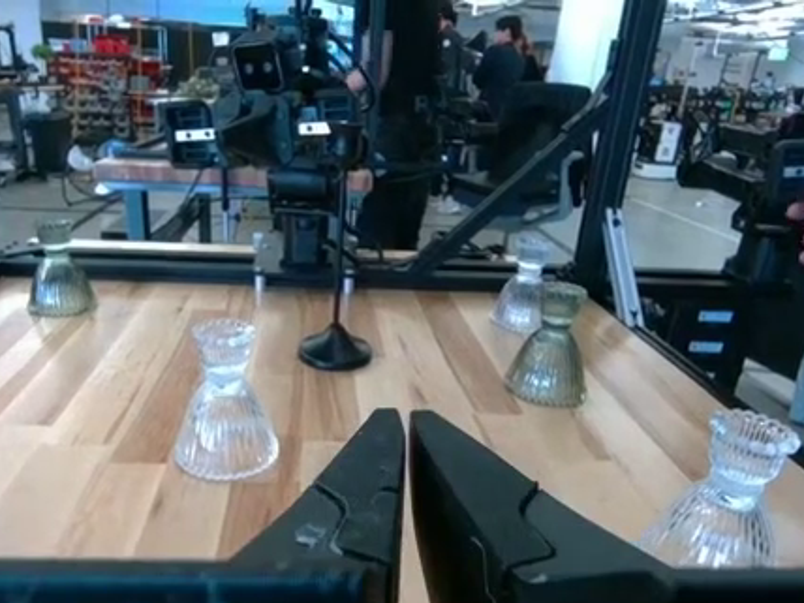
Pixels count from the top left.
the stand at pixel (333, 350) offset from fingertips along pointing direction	42.6 cm
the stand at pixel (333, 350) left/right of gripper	left
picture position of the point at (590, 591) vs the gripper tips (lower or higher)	lower
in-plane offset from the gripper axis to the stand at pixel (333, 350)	2.8 cm to the left, then 14.1 cm down
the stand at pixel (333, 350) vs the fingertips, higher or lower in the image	higher
